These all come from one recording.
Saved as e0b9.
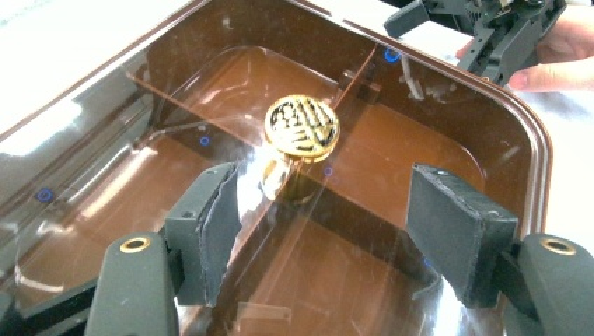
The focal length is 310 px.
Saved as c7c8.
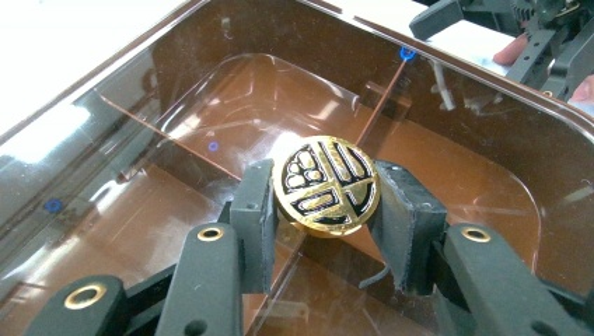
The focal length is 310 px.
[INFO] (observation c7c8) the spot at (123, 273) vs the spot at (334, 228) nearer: The spot at (334, 228)
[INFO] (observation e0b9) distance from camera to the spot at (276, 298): 0.18 m
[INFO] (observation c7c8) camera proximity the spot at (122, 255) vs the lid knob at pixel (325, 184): The lid knob at pixel (325, 184)
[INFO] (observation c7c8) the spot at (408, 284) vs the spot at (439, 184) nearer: The spot at (408, 284)
